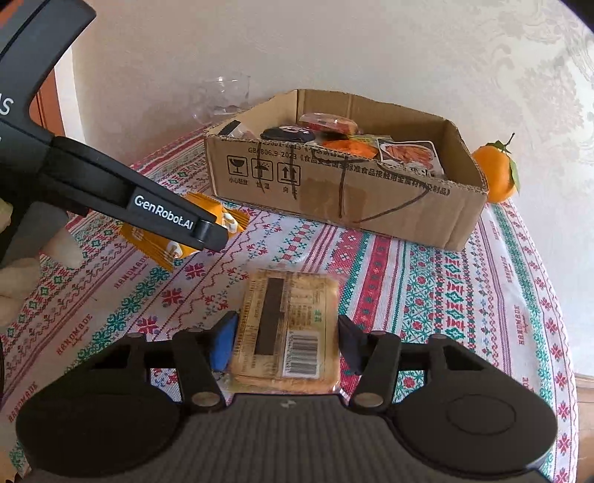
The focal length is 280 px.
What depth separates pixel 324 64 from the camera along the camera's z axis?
36.1 cm

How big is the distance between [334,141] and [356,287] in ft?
0.69

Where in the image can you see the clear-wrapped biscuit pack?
[289,323]

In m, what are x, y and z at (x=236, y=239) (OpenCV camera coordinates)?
(-0.044, -0.014, 0.225)

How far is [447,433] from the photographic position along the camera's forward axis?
4.0 cm

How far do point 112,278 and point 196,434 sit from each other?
0.618 ft

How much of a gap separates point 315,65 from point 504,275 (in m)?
0.40

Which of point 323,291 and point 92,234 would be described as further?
point 92,234

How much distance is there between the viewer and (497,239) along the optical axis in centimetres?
24.5

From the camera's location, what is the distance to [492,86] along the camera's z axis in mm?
274

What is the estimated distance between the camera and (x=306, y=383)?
0.11m

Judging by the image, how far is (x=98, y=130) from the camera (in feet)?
2.01

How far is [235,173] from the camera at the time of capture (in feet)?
0.78

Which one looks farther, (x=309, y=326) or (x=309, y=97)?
(x=309, y=97)

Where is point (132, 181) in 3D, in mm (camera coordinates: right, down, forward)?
(-55, -26, 83)

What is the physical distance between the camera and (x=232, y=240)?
0.732 ft

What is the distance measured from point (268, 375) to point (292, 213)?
16.3 cm

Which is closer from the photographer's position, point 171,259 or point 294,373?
point 294,373
